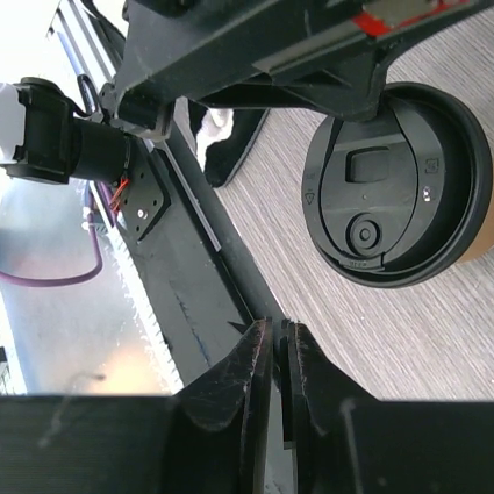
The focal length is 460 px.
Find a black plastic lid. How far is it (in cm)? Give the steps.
Position in the image: (398, 183)
Endpoints: (310, 234), (486, 141)
Apparent size = sqrt((486 - 310)**2 + (234 - 141)**2) = 199 px
Real size ~ 8.2 cm
Depth = focal length * real size / apparent size = 460 * 8.2 / 199 = 19.0 cm
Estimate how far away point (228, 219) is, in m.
0.425
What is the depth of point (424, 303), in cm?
29.1
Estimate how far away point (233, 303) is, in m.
0.404
